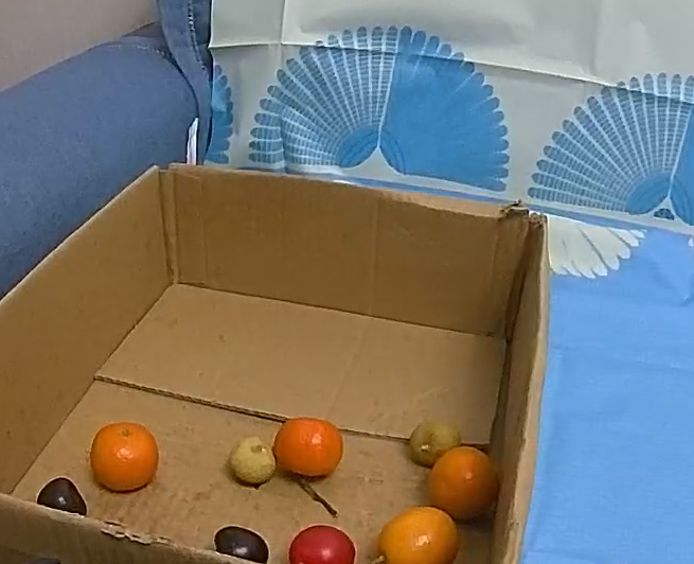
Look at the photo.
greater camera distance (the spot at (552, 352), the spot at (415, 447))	The spot at (552, 352)
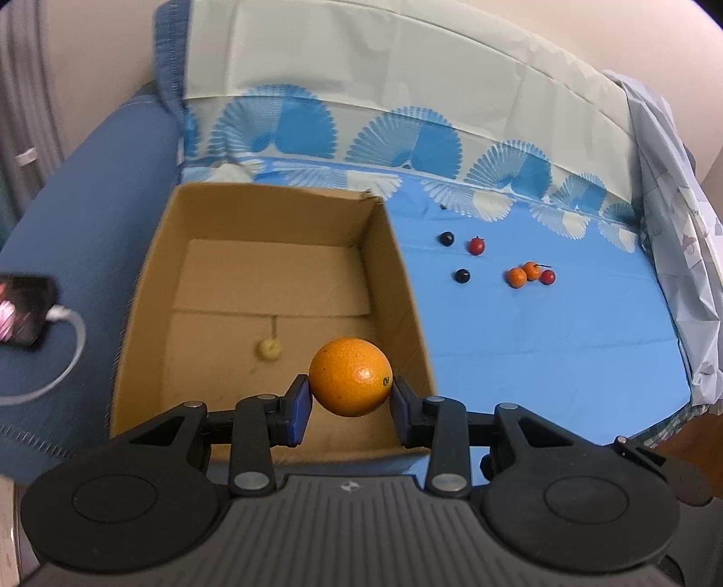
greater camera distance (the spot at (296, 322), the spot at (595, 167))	The spot at (595, 167)
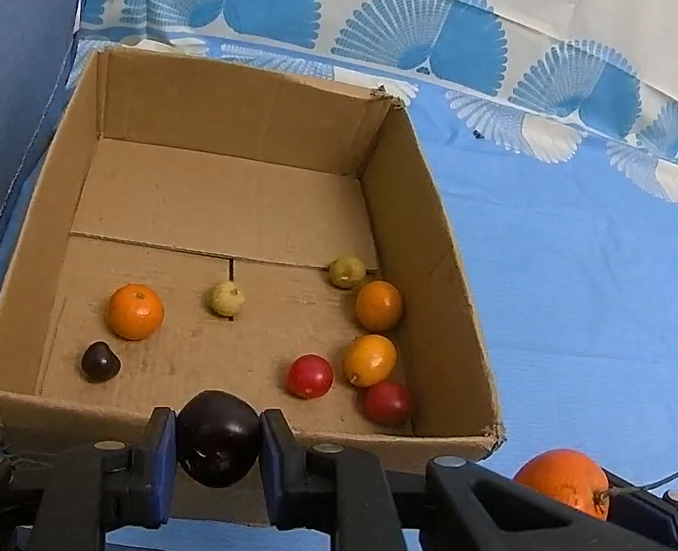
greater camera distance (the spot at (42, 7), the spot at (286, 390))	The spot at (42, 7)
